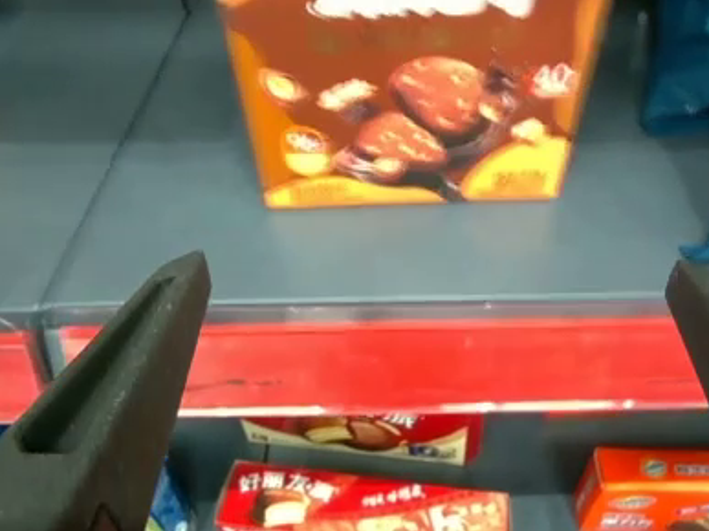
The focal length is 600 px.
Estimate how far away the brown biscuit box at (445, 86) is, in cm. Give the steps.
True span ≈ 13.0 cm
Opposite edges: (239, 86), (587, 86)
Span in the image = 587 − 239 = 348 px
Distance from the camera = focal length × true span / span in the image = 600 × 13.0 / 348 = 22.4 cm
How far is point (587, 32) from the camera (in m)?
0.209
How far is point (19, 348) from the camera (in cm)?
23.9
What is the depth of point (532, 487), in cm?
60.4
